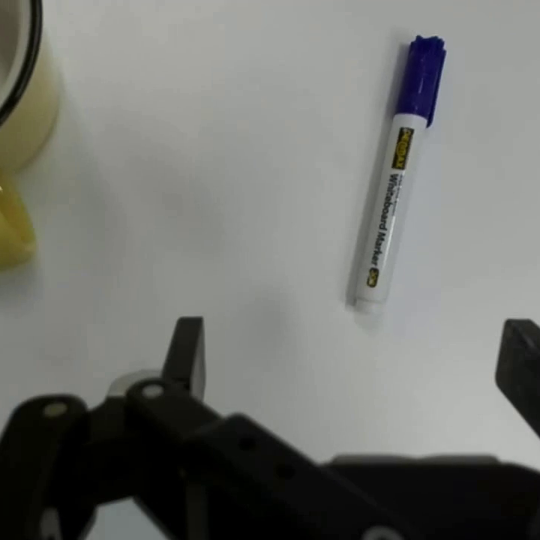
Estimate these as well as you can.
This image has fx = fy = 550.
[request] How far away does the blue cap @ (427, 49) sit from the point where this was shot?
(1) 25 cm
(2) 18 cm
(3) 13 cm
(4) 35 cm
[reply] (1)
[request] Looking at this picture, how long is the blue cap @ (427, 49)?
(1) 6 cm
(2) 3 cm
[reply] (2)
